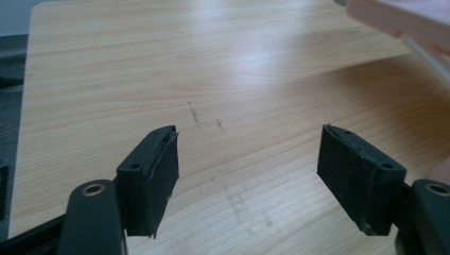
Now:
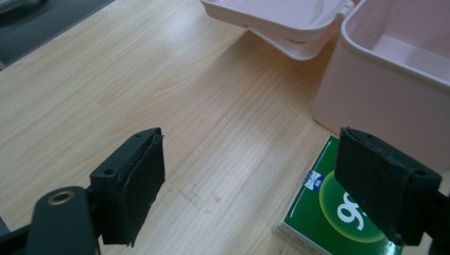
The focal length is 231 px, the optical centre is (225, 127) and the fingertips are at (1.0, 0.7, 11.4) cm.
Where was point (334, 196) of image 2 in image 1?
out of view
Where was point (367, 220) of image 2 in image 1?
out of view
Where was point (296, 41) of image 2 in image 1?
out of view
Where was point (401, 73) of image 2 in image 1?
out of view
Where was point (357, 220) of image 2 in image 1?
out of view
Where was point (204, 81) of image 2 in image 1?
[297, 87]
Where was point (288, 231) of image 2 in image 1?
out of view
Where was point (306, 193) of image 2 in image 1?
out of view
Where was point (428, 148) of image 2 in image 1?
out of view
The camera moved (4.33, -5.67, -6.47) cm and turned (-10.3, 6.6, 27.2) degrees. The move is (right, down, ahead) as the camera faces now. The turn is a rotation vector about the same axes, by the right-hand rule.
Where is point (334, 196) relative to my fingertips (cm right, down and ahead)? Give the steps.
Same point in image 1: out of view, so can't triangulate
Depth ~ 17.4 cm
Right of the camera = (x - centre x) * depth / focal length = (334 - 225) * 17.4 / 231 = 8.2 cm
Down from the camera = (y - centre y) * depth / focal length = (196 - 127) * 17.4 / 231 = 5.2 cm
From the fingertips = (right, down, depth) - fingertips = (8.2, 5.2, 17.4) - (1.0, 0.7, 11.4) = (7.2, 4.5, 6.0) cm
If I closed now, would that point be between the fingertips? no
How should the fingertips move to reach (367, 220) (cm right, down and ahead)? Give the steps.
Same point in image 1: out of view, so can't triangulate
Depth ~ 16.5 cm
Right of the camera ~ 10.3 cm
Down from the camera ~ 6.7 cm
From the fingertips = (right, down, depth) - fingertips = (10.3, 6.7, 16.5) - (1.0, 0.7, 11.4) = (9.3, 6.0, 5.1) cm
If I closed now, would that point be between the fingertips? no
